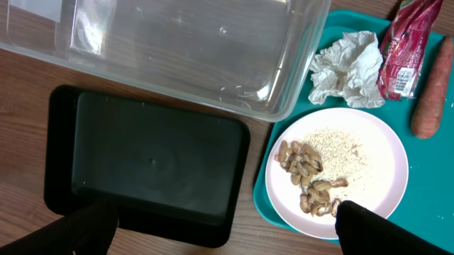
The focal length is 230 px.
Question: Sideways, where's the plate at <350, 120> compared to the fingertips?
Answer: 163 millimetres to the right.

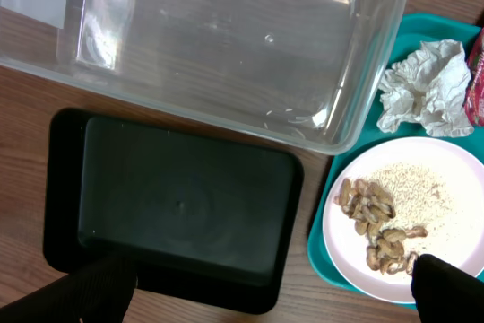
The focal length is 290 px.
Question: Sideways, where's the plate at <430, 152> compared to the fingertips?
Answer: 163 millimetres to the right.

